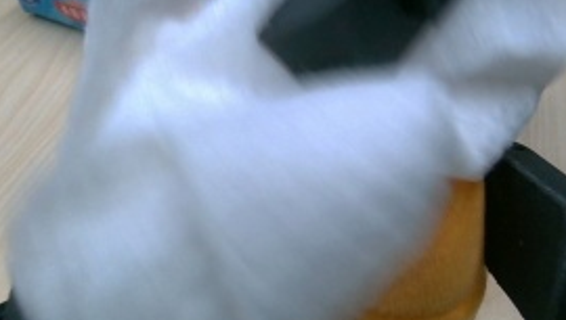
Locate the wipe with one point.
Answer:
[252,187]

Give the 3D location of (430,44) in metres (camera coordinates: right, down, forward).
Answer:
(0.020, -0.016, 0.060)

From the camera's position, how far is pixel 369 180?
0.204ft

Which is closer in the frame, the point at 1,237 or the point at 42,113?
the point at 1,237

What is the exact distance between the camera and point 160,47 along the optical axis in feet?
0.222

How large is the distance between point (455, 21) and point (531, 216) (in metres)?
0.047

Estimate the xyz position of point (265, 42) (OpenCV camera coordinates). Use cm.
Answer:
(-0.2, -1.4, 5.4)

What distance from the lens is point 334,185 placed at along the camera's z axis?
61mm

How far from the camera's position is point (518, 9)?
62mm

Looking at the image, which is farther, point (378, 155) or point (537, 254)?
point (537, 254)

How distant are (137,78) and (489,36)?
5.0 centimetres

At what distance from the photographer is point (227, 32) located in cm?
5.6

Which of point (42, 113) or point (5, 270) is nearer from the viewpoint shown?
point (5, 270)

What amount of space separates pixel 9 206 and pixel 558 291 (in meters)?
0.244

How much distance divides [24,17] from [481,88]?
0.383 metres

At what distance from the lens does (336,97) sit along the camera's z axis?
0.055 m

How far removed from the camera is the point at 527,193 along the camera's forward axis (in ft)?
0.289

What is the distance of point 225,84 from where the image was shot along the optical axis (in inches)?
2.55
